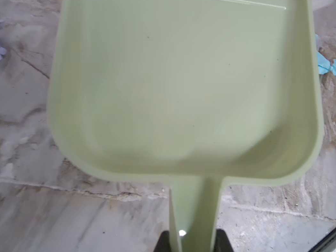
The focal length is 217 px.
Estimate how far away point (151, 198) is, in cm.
26.7
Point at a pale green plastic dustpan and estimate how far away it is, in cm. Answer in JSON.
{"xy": [179, 78], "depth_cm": 11.9}
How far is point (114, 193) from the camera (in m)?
0.266
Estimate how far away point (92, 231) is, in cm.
25.7
